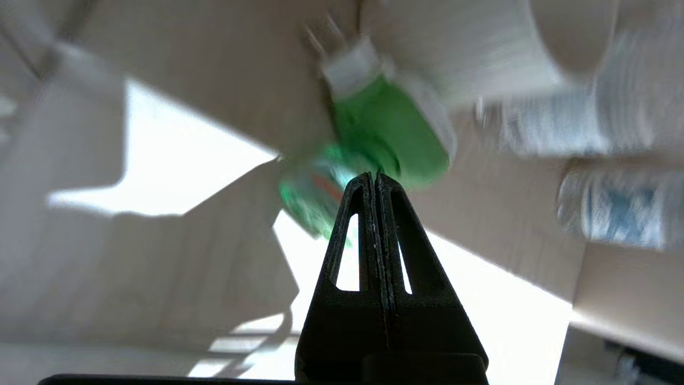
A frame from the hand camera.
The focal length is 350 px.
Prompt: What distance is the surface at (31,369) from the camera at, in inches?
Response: 5.0

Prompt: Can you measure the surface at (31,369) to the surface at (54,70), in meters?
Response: 0.110

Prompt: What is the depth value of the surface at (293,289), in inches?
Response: 7.2

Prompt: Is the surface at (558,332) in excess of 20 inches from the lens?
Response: No

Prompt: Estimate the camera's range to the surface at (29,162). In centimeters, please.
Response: 12.4

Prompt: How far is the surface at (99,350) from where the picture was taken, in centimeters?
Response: 13.7

